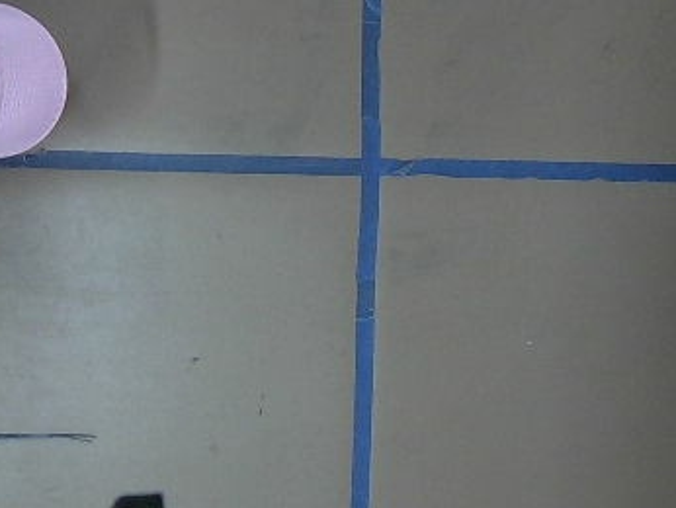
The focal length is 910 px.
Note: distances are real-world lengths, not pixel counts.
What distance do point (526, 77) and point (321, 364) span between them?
193mm

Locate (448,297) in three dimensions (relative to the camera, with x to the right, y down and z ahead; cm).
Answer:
(6.1, 2.4, 50.1)

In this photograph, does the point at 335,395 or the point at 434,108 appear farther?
the point at 335,395

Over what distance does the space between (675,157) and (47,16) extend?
344mm

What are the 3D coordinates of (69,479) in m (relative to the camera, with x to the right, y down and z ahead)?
(-0.152, 0.127, 0.531)

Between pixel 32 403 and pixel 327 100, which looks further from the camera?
pixel 32 403

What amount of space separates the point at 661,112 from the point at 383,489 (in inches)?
10.19

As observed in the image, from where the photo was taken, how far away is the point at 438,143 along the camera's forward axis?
485 millimetres

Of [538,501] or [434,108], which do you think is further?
[538,501]

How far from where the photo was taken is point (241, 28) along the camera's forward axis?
478 millimetres

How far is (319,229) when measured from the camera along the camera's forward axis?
49.7 cm

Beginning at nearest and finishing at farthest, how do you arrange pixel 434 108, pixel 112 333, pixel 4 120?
pixel 4 120, pixel 434 108, pixel 112 333

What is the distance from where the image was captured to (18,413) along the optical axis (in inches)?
20.67

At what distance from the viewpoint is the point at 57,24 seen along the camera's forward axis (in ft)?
1.582

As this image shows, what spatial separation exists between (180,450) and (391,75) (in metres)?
0.241

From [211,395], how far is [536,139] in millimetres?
228

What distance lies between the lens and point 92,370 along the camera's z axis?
0.518 meters

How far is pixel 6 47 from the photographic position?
0.420 metres

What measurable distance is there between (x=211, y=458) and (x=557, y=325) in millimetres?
207

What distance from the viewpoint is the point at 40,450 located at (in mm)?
529

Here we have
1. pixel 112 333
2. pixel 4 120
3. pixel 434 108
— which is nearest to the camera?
pixel 4 120

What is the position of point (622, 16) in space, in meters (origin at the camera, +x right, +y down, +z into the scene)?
(0.150, -0.125, 0.468)

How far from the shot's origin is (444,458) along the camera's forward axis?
1.702ft
